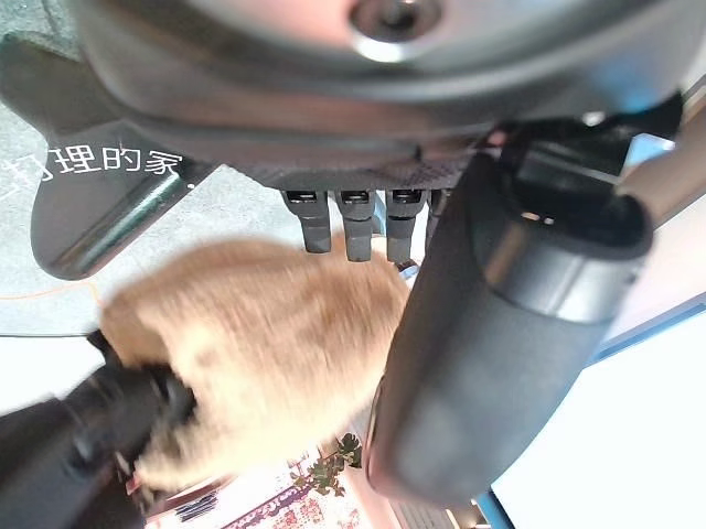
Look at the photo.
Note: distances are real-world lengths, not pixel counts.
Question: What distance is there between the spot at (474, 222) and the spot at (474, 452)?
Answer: 0.052 metres.

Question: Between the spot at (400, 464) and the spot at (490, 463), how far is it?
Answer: 0.021 metres.

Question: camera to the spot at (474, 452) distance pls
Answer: 0.074 metres.

